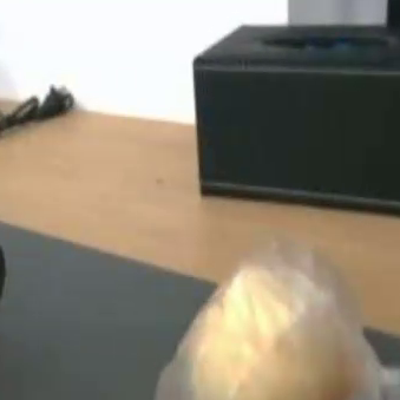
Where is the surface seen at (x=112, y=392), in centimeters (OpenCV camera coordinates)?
(-5.0, 8.3, 32.4)

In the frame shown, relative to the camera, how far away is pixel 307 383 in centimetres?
26.2

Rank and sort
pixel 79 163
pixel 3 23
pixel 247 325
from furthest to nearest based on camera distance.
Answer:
1. pixel 3 23
2. pixel 79 163
3. pixel 247 325

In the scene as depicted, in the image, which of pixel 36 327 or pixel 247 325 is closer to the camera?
pixel 247 325

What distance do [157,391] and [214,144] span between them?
0.252 meters

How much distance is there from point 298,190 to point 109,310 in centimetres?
19.1

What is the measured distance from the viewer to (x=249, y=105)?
1.614ft

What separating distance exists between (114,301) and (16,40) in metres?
0.551

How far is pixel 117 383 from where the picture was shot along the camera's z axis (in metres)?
0.329

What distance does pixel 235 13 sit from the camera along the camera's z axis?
0.656 m

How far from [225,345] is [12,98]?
0.711m

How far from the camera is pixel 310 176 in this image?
0.488 m

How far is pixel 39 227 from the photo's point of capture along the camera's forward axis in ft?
1.672

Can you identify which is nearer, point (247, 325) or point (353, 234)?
point (247, 325)

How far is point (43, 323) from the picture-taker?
0.384 m

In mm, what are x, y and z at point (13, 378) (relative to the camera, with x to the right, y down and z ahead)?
(-113, 81, 341)

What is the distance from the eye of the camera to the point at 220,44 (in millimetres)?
534

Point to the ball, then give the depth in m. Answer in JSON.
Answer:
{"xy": [269, 379], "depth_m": 0.260}
